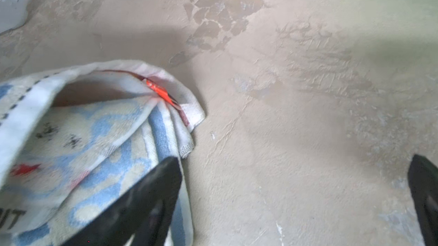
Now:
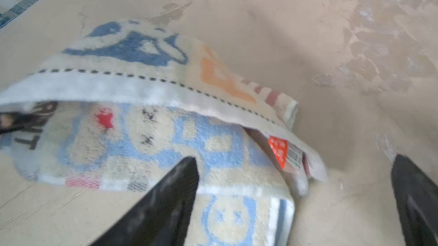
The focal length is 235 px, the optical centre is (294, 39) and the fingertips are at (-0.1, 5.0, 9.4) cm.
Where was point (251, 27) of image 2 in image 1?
[100, 46]
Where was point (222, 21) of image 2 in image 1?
[69, 56]
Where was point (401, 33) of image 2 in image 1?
out of view
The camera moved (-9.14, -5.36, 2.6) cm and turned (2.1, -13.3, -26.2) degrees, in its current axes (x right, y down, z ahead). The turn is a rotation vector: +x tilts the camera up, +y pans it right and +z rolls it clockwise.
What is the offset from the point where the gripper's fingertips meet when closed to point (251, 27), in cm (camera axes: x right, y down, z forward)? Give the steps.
In image 1: (100, 46)
Lens distortion: small
Corrected for the turn = (100, 46) rotated by (-2.1, 13.3, 26.2) degrees = (189, -10)
Disparity in x = 189 − 251 = -62 px
Pixels from centre = 189 − 294 = -105 px
Depth = (focal length × move right − pixels from centre × move ahead) / disparity = (235 × (-9.14) − (-105) × 2.6) / (-62) = (-2147.9 − (-273)) / (-62) = -1874.9 / (-62) = 30.2 cm
Right of the camera ≈ -5.6 cm
Down from the camera ≈ -1.4 cm
Offset = (right, down, depth) − fingertips = (-5.6, -1.4, 30.2) − (-0.1, 5.0, 9.4) = (-5.5, -6.4, 20.8) cm
Between the fingers? no
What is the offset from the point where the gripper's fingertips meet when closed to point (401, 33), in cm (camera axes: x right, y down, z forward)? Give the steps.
In image 1: out of view, so can't triangulate
Depth by eye ≈ 24.4 cm
Right of the camera = (x − centre x) × depth / focal length = (401 − 294) × 24.4 / 235 = 11.1 cm
Down from the camera = (y − centre y) × depth / focal length = (33 − 39) × 24.4 / 235 = -0.6 cm
Offset = (right, down, depth) − fingertips = (11.1, -0.6, 24.4) − (-0.1, 5.0, 9.4) = (11.2, -5.6, 15.0) cm
Between the fingers? no
